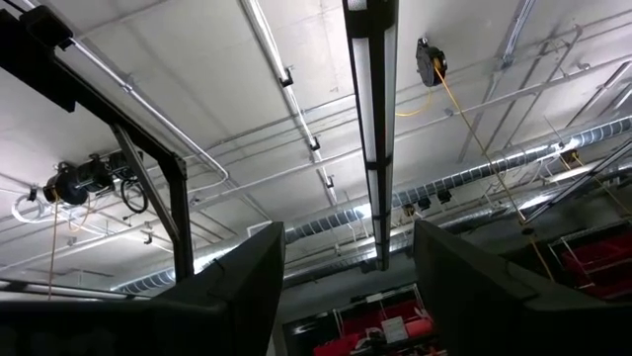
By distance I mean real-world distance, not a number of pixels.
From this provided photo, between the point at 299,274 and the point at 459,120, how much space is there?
353.2 cm

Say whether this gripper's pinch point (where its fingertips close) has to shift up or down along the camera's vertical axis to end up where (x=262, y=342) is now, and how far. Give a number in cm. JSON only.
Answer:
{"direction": "down", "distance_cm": 2.2}

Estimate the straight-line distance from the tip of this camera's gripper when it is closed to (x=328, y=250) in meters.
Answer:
5.490

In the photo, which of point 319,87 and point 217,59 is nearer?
point 217,59

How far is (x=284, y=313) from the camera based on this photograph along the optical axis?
5476 millimetres

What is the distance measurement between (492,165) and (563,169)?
66.91 inches

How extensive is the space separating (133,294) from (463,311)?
4.956m

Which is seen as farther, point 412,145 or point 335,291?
point 335,291

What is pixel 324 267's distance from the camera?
17.722 ft

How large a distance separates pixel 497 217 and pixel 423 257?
5826 millimetres

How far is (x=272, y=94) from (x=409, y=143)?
1769 mm

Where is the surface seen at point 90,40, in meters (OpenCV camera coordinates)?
(-1.238, -0.759, 1.719)

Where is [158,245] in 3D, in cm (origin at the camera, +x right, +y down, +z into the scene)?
(-189.6, 78.8, 377.8)

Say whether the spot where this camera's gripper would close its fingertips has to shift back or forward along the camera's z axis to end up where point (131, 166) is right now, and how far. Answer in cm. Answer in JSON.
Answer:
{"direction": "forward", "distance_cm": 58.7}

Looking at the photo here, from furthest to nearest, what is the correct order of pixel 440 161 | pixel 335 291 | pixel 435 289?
1. pixel 335 291
2. pixel 440 161
3. pixel 435 289

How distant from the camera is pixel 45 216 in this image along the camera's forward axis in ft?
8.604

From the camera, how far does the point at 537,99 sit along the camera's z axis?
3591 millimetres

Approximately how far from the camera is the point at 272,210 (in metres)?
3.877

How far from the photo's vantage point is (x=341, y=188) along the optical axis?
389.0 centimetres

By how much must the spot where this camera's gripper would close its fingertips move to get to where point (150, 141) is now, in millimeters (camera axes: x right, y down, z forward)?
(-396, -105, 622)

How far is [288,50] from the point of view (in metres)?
2.096

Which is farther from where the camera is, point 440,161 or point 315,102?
point 440,161

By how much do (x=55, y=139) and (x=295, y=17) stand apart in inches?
72.76

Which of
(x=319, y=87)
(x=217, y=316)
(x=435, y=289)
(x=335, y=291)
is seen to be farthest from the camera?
(x=335, y=291)

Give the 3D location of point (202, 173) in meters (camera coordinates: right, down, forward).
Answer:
(-1.063, -0.055, 2.952)

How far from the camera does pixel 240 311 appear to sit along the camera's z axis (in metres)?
0.064

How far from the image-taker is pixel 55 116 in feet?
6.694
